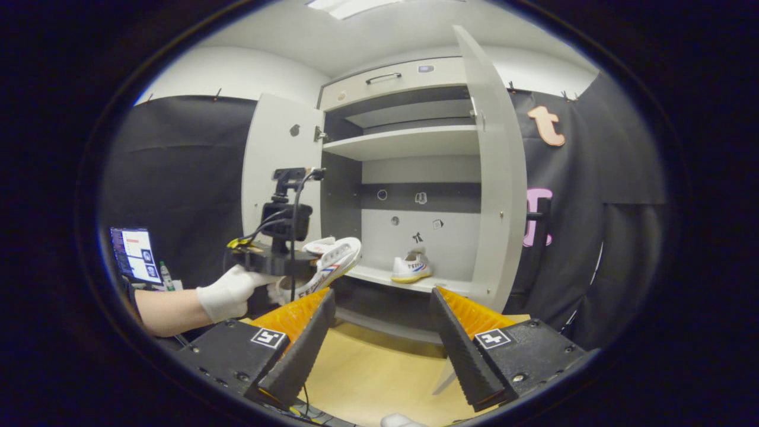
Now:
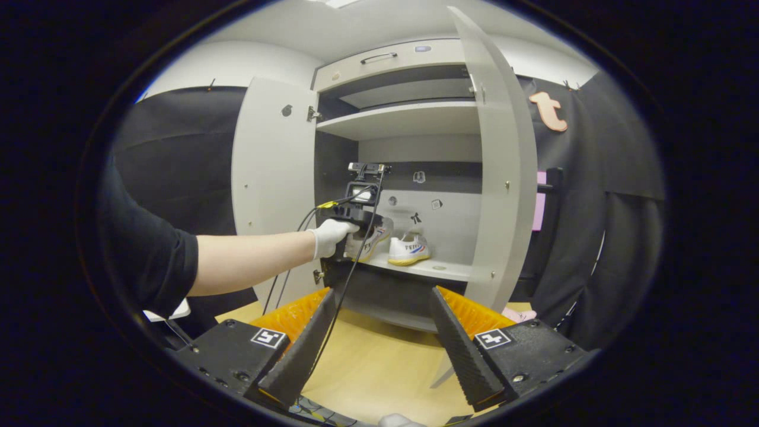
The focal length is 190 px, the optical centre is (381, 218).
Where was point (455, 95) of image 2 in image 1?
[457, 115]
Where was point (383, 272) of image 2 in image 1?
[387, 289]
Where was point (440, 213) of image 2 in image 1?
[441, 233]
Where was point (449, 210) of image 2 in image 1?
[450, 229]
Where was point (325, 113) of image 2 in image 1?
[330, 133]
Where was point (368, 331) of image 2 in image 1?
[370, 345]
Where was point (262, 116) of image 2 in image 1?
[271, 135]
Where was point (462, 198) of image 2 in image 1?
[461, 217]
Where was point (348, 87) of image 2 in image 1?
[354, 107]
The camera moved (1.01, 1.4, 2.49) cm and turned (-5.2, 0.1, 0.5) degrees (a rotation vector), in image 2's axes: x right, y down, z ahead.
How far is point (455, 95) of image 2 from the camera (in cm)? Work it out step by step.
Same point in image 1: (457, 115)
Lens distortion: too large to triangulate
Depth: about 50.5 cm
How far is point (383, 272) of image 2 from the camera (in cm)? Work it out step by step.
Same point in image 1: (387, 289)
Lens distortion: too large to triangulate
Depth: about 76.4 cm
